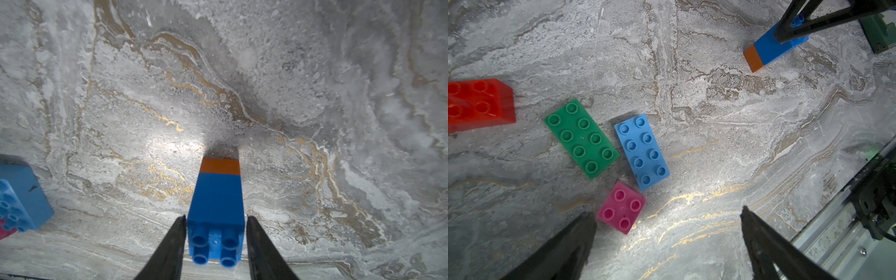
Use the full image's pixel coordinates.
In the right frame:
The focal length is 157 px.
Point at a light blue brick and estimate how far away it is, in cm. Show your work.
Position in the image: (641, 151)
Opposite edges: (628, 119), (656, 183)
Apparent size = sqrt((656 - 628)**2 + (183 - 119)**2) = 70 px
Physical size ~ 6.4 cm
Depth = focal length * physical size / apparent size = 157 * 6.4 / 70 = 14.4 cm
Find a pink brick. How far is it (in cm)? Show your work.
Position in the image: (621, 207)
Opposite edges: (607, 197), (637, 217)
Apparent size = sqrt((637 - 607)**2 + (217 - 197)**2) = 36 px
Physical size ~ 3.2 cm
Depth = focal length * physical size / apparent size = 157 * 3.2 / 36 = 14.0 cm
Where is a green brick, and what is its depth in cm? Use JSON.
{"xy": [581, 138], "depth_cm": 13.7}
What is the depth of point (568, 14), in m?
0.168
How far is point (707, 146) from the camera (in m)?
0.190
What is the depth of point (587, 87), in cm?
16.3
